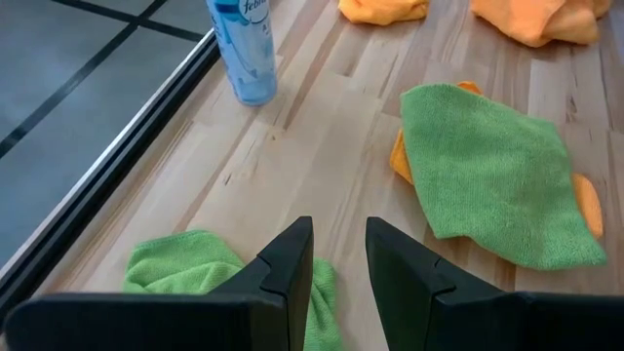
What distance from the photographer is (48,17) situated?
1895mm

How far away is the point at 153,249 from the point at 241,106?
0.196m

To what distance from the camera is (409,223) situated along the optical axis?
0.319 metres

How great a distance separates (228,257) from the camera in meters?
0.291

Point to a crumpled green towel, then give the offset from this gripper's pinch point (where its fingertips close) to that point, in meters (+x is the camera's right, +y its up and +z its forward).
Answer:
[180,268], offset (-0.131, -0.063, 0.176)

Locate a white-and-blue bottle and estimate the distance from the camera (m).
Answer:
(244, 49), 0.323 m

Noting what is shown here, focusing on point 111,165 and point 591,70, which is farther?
point 591,70

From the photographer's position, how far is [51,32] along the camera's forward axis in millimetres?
1823

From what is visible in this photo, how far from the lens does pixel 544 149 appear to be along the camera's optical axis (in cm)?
30.9

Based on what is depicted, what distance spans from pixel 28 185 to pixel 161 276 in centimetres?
150.1

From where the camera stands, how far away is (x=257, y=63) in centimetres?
34.4

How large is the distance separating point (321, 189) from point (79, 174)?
143.1 centimetres

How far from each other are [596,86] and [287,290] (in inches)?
21.05

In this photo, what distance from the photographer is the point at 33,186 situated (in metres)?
1.323

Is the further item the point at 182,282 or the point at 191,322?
the point at 182,282

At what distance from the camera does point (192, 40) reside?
5.799 feet

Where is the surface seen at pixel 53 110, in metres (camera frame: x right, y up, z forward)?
(-1.281, 0.332, 1.532)

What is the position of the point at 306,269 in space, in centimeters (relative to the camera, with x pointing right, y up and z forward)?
(-0.2, -2.4, 8.3)

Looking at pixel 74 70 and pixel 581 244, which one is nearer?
pixel 581 244
